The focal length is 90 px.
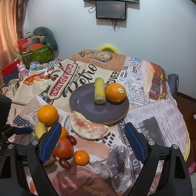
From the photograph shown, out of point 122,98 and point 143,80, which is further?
point 143,80

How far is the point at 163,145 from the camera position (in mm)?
197

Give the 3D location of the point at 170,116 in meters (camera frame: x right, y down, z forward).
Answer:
(0.275, 0.068, 0.269)

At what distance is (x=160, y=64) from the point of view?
43.87 inches

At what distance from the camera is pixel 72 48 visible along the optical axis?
1343mm

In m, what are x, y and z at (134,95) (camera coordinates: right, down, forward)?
(0.144, -0.009, 0.348)

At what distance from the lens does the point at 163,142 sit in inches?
8.01

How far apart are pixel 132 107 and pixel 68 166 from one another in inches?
10.31

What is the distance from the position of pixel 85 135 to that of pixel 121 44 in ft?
4.28

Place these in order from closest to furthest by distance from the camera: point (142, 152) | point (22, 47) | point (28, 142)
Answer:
1. point (142, 152)
2. point (28, 142)
3. point (22, 47)

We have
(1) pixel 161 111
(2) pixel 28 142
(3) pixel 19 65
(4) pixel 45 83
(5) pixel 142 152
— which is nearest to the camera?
(5) pixel 142 152

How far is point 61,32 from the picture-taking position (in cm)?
116.4

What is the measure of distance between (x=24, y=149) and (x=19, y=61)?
112.8 centimetres

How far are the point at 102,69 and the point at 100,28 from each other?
0.98 metres

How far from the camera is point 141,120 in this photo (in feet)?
0.87

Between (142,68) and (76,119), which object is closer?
(76,119)

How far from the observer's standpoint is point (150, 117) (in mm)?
269

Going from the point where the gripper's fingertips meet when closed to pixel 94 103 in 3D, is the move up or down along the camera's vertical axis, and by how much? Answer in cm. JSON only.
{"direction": "up", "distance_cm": 2.2}

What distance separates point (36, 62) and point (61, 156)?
767 millimetres

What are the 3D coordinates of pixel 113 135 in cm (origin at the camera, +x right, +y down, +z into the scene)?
(4.2, 9.9, 22.7)

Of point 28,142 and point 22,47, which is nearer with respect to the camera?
point 28,142

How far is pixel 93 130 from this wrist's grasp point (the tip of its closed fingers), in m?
0.09

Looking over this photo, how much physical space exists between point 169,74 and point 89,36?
1343 mm

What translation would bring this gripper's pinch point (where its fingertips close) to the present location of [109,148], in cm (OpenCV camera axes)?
(3.6, 8.1, 7.1)

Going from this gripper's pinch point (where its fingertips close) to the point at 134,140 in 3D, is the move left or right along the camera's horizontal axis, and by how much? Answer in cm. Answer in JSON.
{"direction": "right", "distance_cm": 4.4}

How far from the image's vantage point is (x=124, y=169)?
0.529ft

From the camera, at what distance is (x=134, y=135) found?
85 mm
